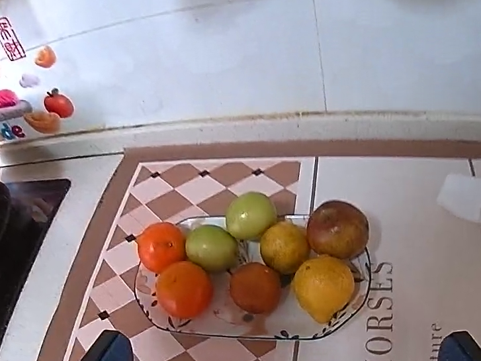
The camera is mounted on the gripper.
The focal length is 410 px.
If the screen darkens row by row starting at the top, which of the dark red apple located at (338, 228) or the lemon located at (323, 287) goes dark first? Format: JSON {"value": "the dark red apple"}
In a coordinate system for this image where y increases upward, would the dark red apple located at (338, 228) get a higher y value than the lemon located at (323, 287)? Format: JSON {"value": "yes"}
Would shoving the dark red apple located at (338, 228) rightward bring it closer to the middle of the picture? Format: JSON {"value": "no"}
